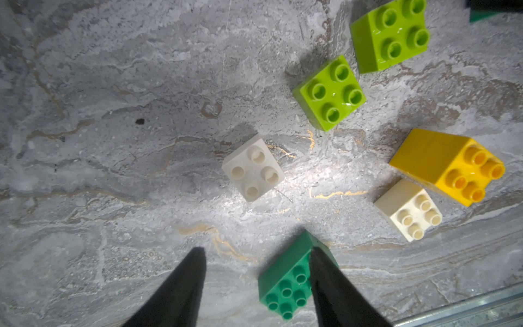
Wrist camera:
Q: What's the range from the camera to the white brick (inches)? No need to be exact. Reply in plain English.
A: Looks like 5 inches.
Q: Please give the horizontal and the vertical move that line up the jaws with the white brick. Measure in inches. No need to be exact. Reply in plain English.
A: Move 0 inches to the left and 1 inch up to align with the white brick.
